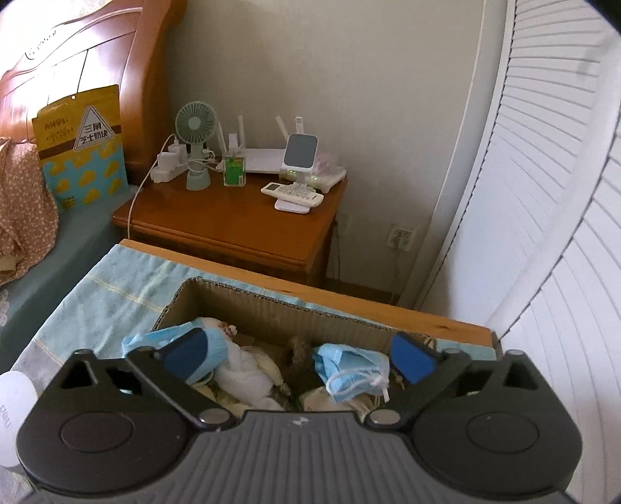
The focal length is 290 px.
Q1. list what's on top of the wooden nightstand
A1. A small green fan, white plugs and cables, a green-labelled bottle, a white device with antennas, a white handset and a dark-screened device on a stand.

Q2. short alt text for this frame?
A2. Gripper over an open box in a bedroom

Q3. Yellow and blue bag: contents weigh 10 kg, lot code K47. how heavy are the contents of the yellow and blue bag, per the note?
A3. 10 kg

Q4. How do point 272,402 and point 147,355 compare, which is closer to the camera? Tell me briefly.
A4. Point 147,355, it seems.

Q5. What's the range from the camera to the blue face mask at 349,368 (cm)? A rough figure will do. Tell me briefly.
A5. Roughly 19 centimetres from the viewpoint.

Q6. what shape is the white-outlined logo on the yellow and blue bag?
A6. Triangle

